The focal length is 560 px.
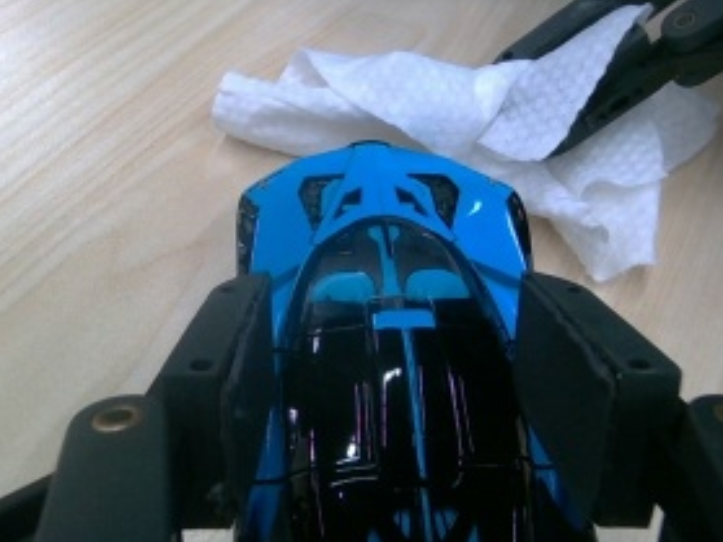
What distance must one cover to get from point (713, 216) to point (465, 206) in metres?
0.091

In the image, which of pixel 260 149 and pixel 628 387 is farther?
pixel 260 149

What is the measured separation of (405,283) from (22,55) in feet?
0.504

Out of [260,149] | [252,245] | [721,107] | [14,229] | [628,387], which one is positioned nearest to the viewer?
[628,387]

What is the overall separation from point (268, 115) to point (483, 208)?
0.070 meters

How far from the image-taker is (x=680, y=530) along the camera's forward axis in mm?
63

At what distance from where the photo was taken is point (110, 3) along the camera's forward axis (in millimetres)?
196

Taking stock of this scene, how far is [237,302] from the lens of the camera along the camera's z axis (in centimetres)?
8.5

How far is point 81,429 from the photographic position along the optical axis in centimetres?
6.1

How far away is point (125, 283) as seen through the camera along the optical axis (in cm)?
14.1

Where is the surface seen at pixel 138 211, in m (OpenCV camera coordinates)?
(-0.061, -0.016, 0.153)

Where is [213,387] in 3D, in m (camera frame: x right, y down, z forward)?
(-0.018, 0.014, 0.066)

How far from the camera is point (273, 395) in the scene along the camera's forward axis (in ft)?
0.298

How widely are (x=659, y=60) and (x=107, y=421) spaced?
0.150m

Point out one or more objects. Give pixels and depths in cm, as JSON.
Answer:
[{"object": "white wipe", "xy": [467, 105], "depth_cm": 14.9}]

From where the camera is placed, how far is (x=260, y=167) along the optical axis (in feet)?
0.538

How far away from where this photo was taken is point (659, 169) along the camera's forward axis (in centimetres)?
16.3

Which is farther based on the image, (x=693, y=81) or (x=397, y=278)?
(x=693, y=81)
